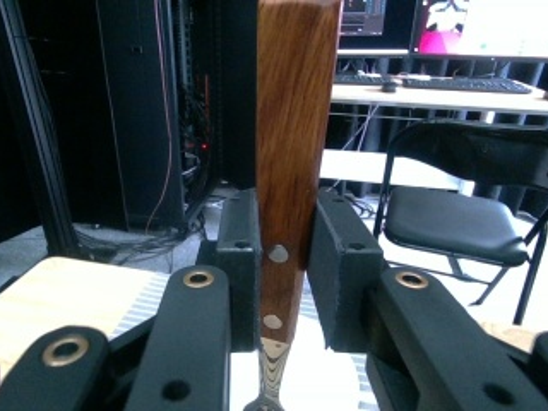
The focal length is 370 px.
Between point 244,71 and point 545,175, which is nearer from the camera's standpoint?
point 545,175

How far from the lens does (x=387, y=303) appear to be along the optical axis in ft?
0.21

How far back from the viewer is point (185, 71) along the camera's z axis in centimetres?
186.6

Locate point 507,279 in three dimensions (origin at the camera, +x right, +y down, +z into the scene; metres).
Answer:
(0.952, 0.305, 1.590)

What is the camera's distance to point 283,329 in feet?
0.33

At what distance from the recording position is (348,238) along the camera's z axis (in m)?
0.07

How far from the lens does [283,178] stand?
0.08 meters

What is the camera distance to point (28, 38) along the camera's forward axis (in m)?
1.16

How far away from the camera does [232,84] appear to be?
6.572 ft

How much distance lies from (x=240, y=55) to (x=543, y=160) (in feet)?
4.82

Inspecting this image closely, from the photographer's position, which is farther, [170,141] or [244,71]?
[244,71]

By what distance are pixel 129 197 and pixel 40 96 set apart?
55.1cm

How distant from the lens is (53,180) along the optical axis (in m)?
1.36

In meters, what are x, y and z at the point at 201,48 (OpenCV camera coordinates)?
(-0.384, -0.825, 1.930)

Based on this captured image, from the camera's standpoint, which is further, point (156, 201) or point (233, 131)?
point (233, 131)

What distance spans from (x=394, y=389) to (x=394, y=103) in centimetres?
140.1

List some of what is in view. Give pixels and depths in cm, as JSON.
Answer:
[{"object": "black folding chair", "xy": [475, 197], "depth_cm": 131.4}, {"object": "wooden-handled utensil", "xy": [293, 129], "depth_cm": 7.5}]

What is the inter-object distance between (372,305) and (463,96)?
1.53m
